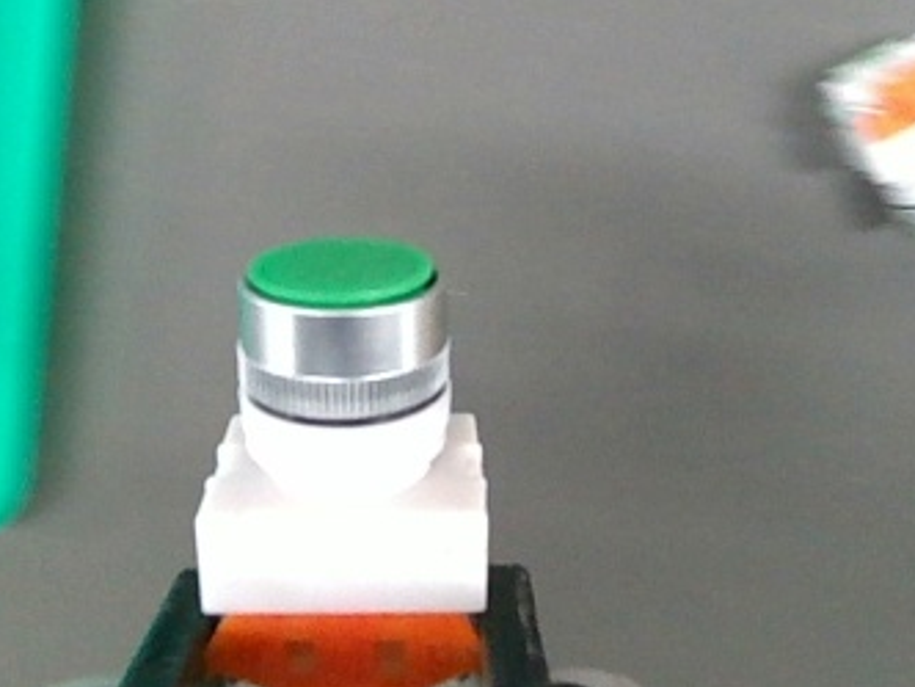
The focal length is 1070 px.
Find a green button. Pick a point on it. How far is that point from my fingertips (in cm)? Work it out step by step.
Where the fingertips would meet: at (354, 675), depth ≈ 16.4 cm
Green button: at (337, 271), depth ≈ 14.3 cm
Ahead = object depth - fingertip depth = 14.3 - 16.4 = -2.1 cm
Right of the fingertips ≈ -0.1 cm
Down from the fingertips ≈ -6.2 cm
Straight-line distance = sqrt(ahead^2 + right^2 + down^2) = sqrt((-2.1)^2 + (-0.1)^2 + (-6.2)^2) = 6.5 cm
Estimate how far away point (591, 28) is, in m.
0.352
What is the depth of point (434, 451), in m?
0.145
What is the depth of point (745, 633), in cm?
43.7
